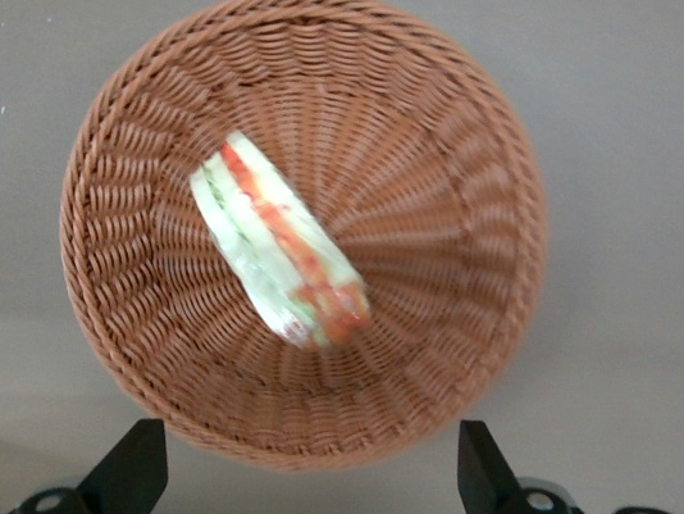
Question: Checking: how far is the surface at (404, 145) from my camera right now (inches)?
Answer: The camera is 13.2 in from the surface at (404, 145).

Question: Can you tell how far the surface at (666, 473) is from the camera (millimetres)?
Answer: Its depth is about 374 mm.

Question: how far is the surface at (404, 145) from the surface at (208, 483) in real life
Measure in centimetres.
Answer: approx 29.8 cm

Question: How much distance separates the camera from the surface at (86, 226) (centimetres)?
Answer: I'd say 30.8 cm.

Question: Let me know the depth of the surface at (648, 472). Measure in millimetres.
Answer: It's 375 mm away.

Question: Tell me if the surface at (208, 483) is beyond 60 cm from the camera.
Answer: No.

